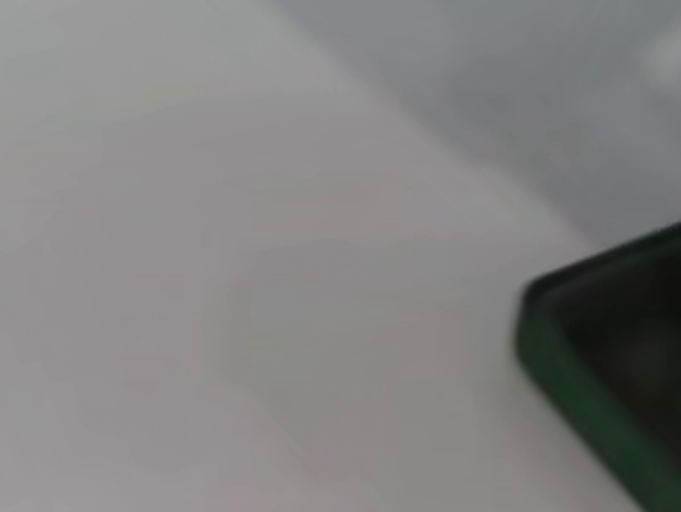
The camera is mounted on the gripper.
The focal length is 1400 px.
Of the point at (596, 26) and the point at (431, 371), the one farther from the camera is the point at (596, 26).
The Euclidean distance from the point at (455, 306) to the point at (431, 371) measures 19 mm.
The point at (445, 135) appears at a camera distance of 333 mm.
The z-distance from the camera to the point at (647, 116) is 342 mm.
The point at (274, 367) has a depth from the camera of 280 mm.
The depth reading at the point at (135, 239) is 302 mm.
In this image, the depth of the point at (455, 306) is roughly 295 mm.
